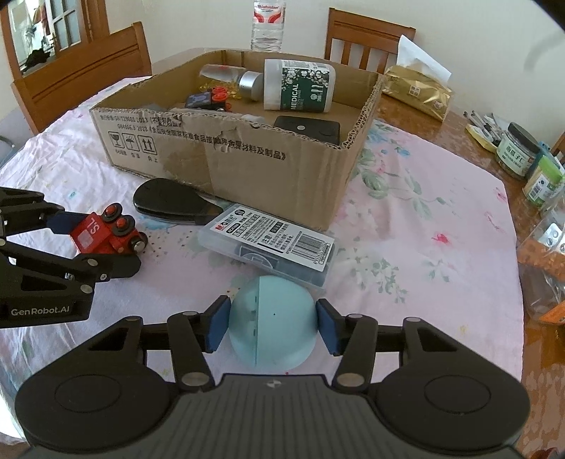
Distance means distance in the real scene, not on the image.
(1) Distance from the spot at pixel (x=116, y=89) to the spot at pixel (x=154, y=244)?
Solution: 0.466 m.
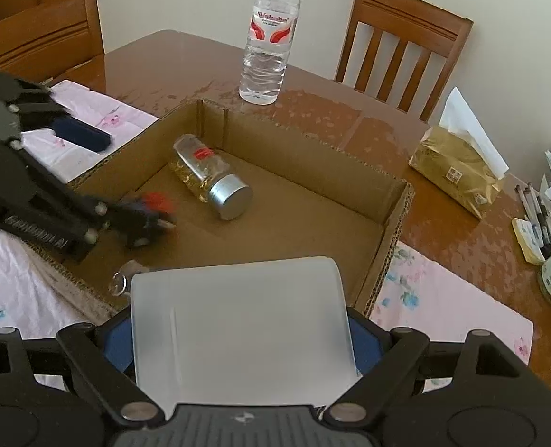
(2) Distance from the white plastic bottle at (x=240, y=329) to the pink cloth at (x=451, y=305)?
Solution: 0.306 m.
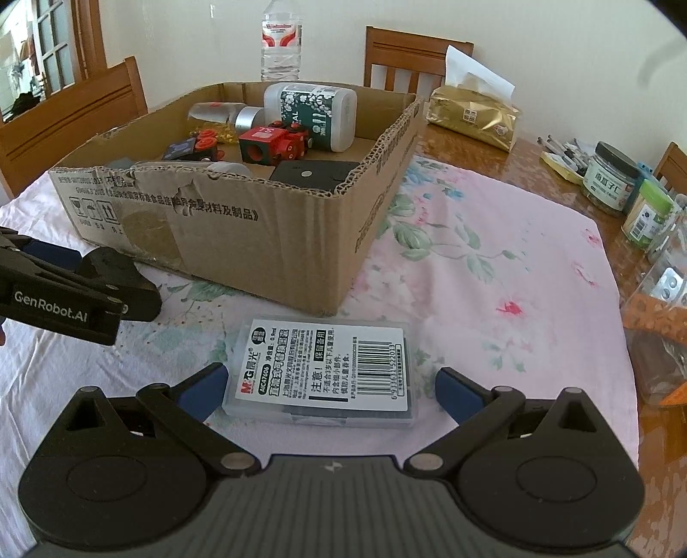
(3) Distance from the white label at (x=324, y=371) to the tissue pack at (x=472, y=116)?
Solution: 0.412 m.
